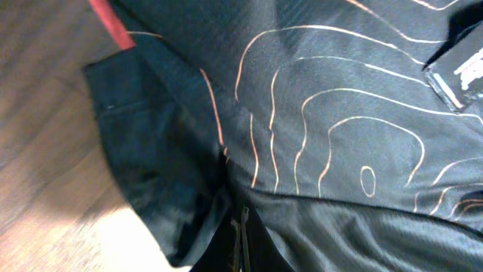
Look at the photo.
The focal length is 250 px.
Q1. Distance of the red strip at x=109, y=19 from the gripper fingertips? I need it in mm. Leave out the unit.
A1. 87

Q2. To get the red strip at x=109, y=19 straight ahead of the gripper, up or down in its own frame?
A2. up

